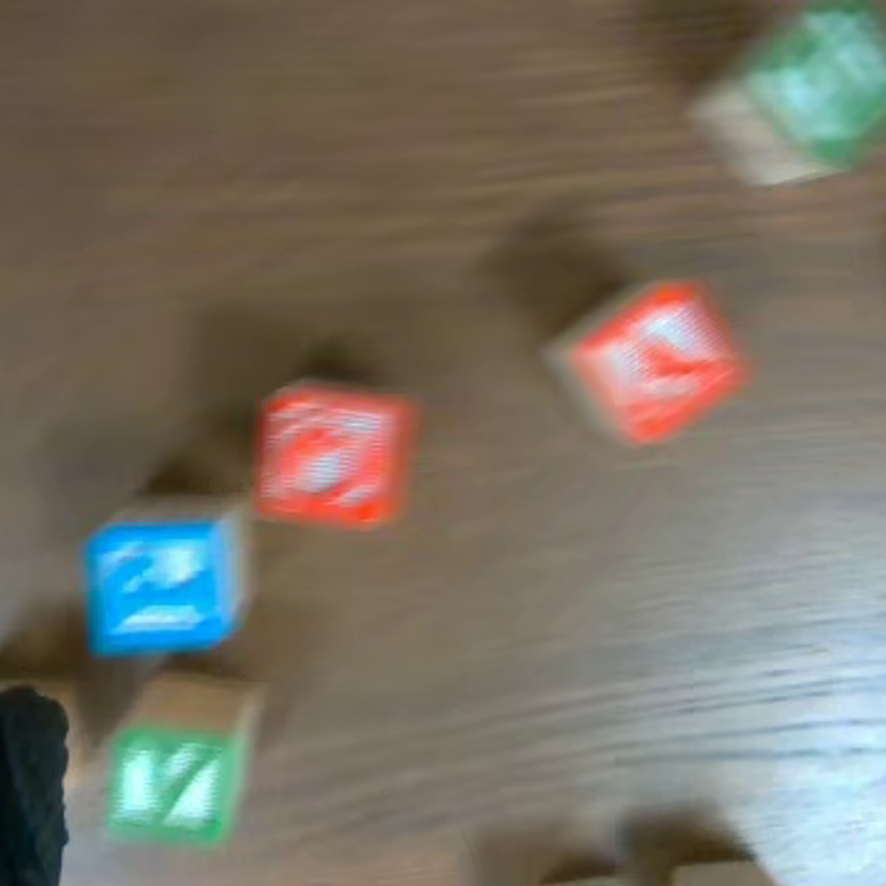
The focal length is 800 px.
In the wrist camera view, aligning the jaws with the green cube located at [798, 111] takes a move of 8.2 centimetres right and 6.0 centimetres up.
The forward distance from the fingertips along the gripper's pointing direction to the green cube located at [798, 111] is 13.6 centimetres.
